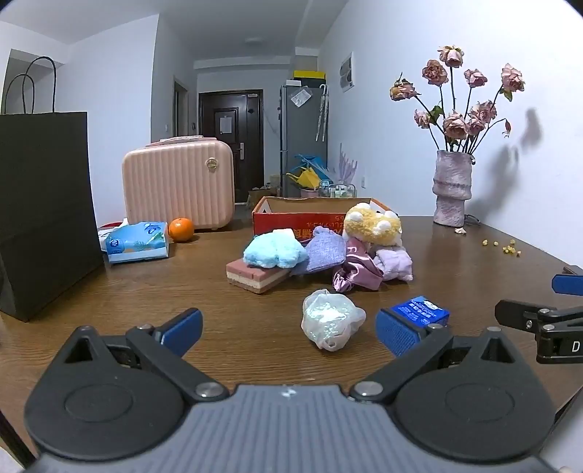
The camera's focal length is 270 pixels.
the surface at [486, 72]/the surface at [111, 216] closer to camera:
The surface at [486, 72].
the surface at [196, 88]/the surface at [433, 363] closer to camera:
The surface at [433, 363].
the surface at [278, 273]/the surface at [437, 134] closer to camera:
The surface at [278, 273].
camera-to-surface at [82, 81] distance:
202.2 centimeters.
direct distance the surface at [111, 216]–the surface at [278, 273]:
302.4 centimeters.
distance the surface at [437, 134] to the surface at [433, 363]:
132.7 centimeters.
